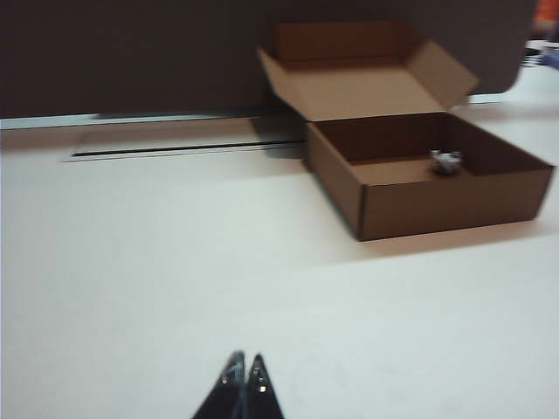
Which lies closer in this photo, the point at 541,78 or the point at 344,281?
the point at 344,281

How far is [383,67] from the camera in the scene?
0.652 m

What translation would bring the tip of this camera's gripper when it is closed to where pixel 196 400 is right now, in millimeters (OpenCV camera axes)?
(-47, 80, 153)

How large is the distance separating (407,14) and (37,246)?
0.645 m

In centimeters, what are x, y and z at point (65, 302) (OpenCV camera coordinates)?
(-17.8, 7.4, 32.2)

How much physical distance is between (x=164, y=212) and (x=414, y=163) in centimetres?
33.5

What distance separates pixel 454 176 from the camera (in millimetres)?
510

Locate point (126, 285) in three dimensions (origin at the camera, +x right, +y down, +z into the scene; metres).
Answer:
(-0.136, 0.064, 0.338)

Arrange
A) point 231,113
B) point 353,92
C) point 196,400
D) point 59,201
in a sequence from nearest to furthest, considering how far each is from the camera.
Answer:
point 196,400
point 59,201
point 353,92
point 231,113

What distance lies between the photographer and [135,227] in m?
0.415

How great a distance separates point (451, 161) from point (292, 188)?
20.3 centimetres

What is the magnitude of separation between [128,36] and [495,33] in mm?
631

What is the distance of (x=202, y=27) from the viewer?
635 mm

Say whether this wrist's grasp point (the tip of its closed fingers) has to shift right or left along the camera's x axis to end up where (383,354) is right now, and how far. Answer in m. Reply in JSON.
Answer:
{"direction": "right", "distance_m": 0.076}

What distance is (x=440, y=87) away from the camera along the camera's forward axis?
23.20 inches

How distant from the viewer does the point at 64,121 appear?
2.307 feet

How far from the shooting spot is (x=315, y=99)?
22.66 inches

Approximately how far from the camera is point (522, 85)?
914 millimetres

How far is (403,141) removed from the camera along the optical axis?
555mm

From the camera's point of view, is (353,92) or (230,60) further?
(230,60)

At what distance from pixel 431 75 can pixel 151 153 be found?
17.31 inches

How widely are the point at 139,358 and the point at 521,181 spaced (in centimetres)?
37.6

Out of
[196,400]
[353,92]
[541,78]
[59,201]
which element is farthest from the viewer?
[541,78]

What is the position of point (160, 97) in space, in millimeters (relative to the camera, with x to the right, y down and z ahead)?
(-219, -196, 687)

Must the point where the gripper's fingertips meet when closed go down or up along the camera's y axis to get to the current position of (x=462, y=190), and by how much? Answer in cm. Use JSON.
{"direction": "up", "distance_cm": 5.7}

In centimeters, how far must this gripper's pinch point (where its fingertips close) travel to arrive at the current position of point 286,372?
18.3

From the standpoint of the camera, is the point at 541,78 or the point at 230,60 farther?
the point at 541,78
